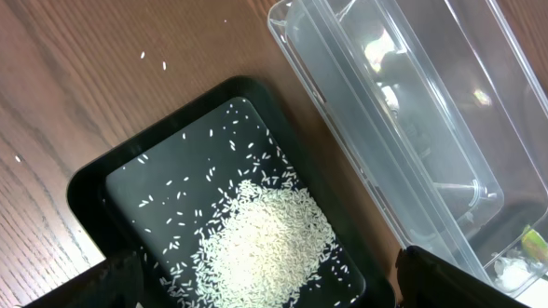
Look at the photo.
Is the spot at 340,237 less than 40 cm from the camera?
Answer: yes
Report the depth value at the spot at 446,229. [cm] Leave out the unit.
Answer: 23.9
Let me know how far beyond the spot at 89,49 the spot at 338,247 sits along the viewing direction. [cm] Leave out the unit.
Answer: 4.4
